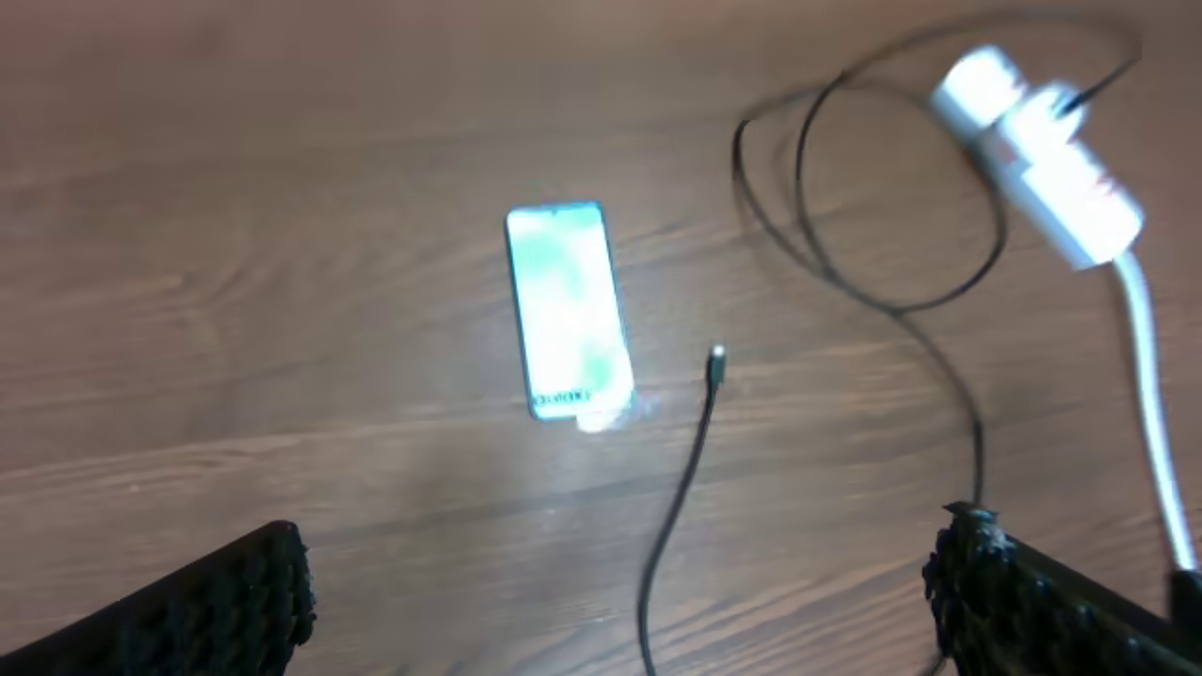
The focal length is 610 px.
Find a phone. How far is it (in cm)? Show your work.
Position in the image: (566, 290)
Edge pixels: (553, 206), (585, 416)
Size in the image = √((585 − 553)² + (416 − 206)²) = 212 px
Physical size ≈ 16.0 cm
Distance from the camera = focal length × physical size ÷ size in the image = 610 × 16.0 ÷ 212 = 46.0 cm
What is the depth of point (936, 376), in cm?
48.6
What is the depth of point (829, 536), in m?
0.450
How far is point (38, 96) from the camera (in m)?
0.442
